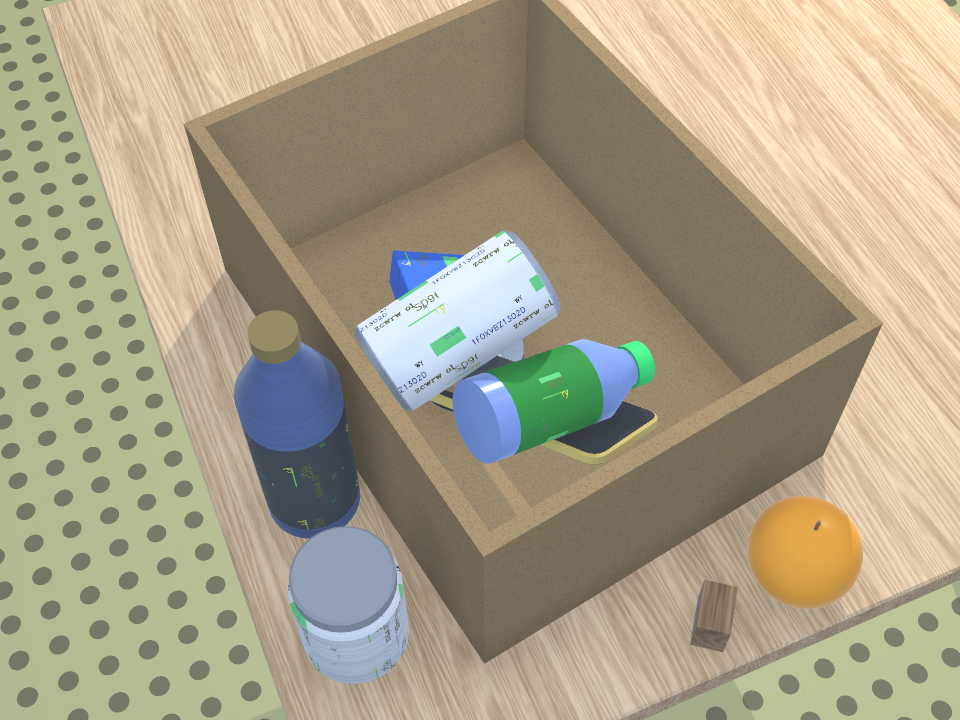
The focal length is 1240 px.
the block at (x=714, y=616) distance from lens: 32 inches.
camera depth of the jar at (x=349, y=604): 30 inches.
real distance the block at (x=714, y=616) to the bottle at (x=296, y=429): 12 inches.
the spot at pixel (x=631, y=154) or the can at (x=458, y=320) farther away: The spot at pixel (x=631, y=154).
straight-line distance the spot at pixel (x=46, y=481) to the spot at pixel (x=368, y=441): 43 inches.
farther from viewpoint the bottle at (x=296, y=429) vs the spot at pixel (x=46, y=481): The spot at pixel (x=46, y=481).
